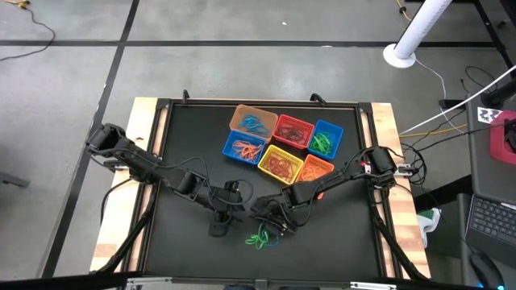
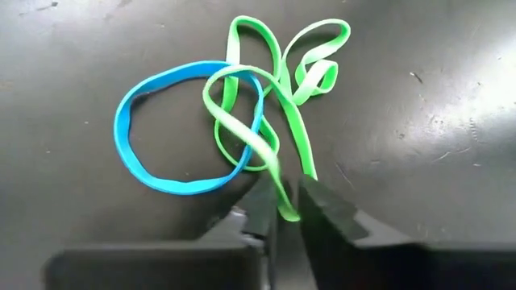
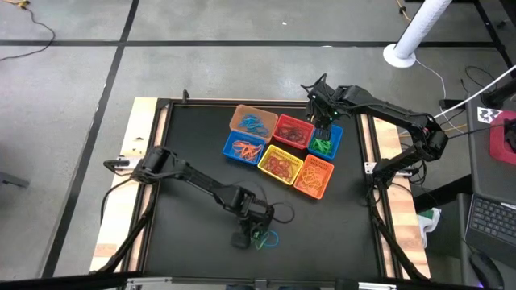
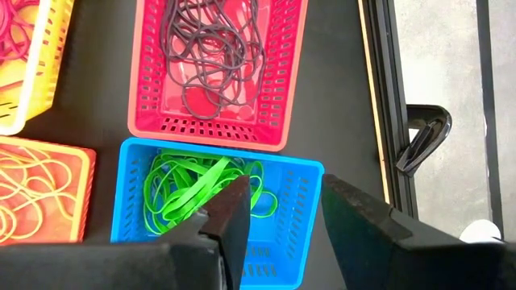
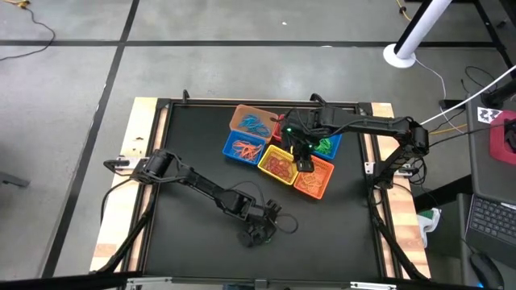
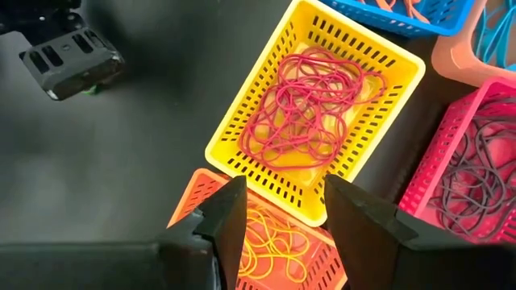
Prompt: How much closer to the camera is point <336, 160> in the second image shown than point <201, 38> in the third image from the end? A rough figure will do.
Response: 4 in

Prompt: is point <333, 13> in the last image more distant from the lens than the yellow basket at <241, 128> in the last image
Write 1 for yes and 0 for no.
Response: 0

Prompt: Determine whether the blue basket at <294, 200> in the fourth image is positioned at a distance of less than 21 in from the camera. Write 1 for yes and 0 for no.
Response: 1

